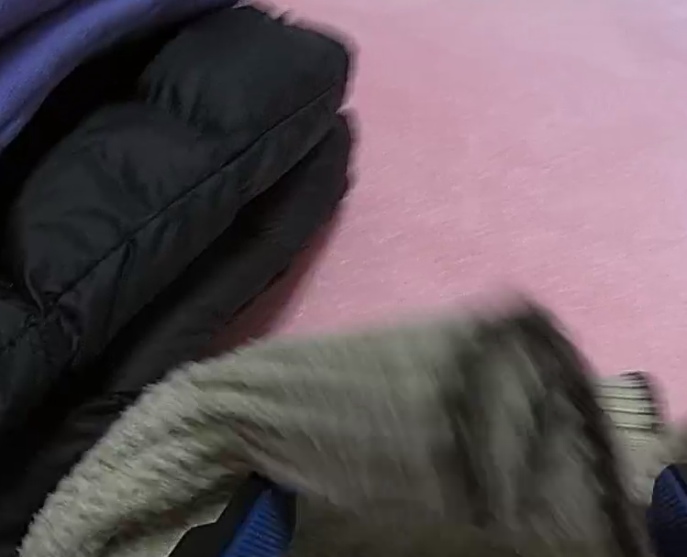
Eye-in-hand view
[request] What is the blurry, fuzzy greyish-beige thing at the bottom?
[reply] It looks like a soft, fleecy piece of fabric, possibly a garment.
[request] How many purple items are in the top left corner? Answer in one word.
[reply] One
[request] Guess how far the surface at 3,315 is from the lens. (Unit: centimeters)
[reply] 10.9
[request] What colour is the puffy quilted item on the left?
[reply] Black
